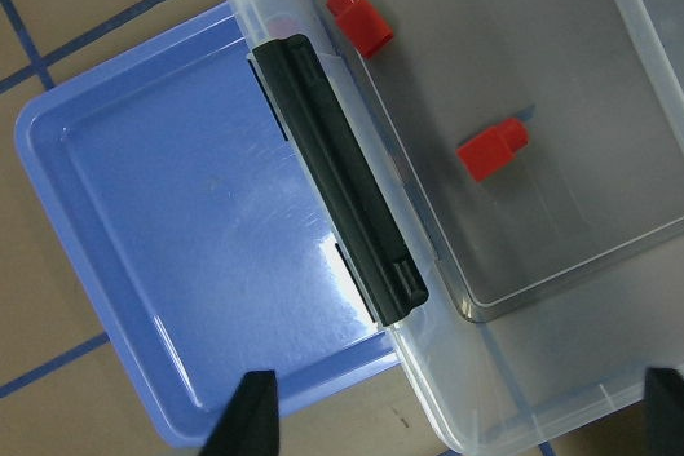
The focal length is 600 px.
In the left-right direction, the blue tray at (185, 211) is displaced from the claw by 0.217m to the left.
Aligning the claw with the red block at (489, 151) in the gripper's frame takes 0.046m to the right and 0.031m up.
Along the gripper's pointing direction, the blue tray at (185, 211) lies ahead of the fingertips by 0.367m.
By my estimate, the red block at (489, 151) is 0.482m from the camera.
